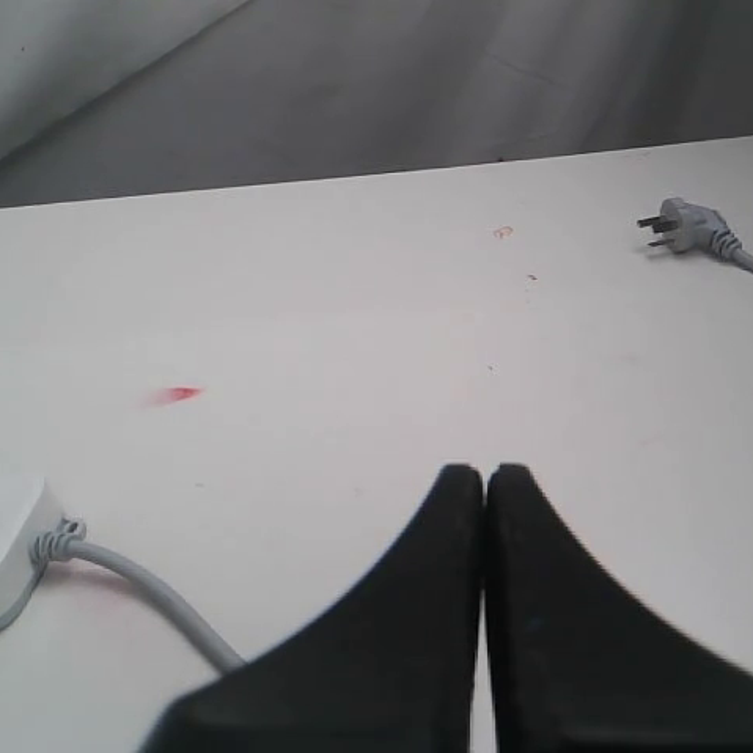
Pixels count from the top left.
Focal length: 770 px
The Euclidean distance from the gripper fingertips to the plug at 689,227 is 42.3 cm.
